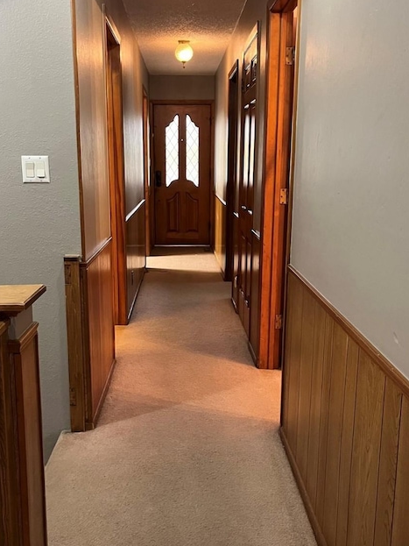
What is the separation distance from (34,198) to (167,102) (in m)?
5.50

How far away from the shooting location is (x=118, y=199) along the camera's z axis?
3952mm

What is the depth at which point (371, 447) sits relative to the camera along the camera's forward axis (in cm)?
137

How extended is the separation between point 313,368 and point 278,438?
72 centimetres

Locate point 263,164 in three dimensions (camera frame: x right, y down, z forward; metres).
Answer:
(0.34, -0.64, 3.16)

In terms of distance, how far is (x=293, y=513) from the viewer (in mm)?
2026

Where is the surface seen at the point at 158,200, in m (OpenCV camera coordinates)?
(-0.68, -1.08, 7.95)

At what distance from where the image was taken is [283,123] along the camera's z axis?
120 inches

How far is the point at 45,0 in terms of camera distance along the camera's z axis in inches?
87.8

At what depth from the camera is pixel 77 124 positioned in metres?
2.34

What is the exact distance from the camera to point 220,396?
119 inches

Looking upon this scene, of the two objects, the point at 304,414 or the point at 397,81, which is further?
the point at 304,414

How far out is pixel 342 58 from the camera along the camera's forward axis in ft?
5.30

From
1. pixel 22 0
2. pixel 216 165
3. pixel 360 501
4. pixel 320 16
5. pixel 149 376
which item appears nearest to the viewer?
pixel 360 501

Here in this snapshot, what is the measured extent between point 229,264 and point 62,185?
11.7 ft

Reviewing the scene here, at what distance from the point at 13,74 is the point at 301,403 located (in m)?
1.84

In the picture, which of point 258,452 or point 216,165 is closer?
point 258,452

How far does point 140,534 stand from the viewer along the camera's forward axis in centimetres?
189

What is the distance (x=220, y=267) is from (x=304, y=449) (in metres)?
4.43

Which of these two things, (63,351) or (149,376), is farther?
(149,376)

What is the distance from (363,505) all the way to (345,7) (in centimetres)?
140

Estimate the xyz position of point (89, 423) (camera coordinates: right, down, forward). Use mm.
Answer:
(-564, 740, 2627)

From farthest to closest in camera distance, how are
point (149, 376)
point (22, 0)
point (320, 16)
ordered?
point (149, 376), point (22, 0), point (320, 16)
